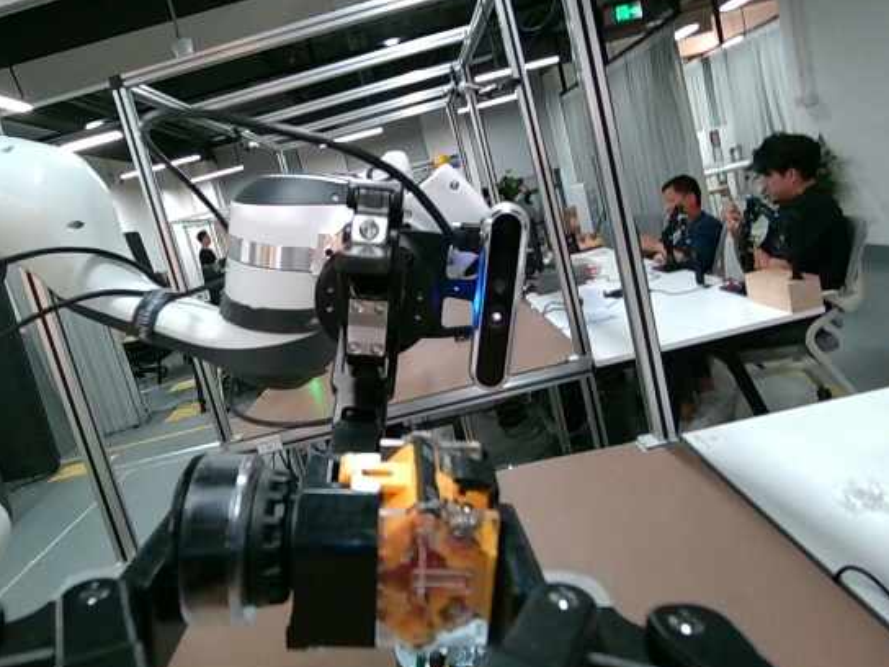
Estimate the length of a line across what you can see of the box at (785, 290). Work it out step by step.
True size ≈ 23.7 cm
Edges: (747, 290), (821, 290)
Size in the image = 821 - 747 = 74 px
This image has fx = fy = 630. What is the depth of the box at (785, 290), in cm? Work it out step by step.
Depth = focal length * true size / size in the image = 630 * 23.7 / 74 = 201.8 cm
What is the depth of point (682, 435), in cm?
128.2
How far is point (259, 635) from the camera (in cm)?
98.0
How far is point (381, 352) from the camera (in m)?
0.35
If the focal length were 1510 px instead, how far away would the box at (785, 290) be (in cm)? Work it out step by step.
Depth = focal length * true size / size in the image = 1510 * 23.7 / 74 = 483.6 cm
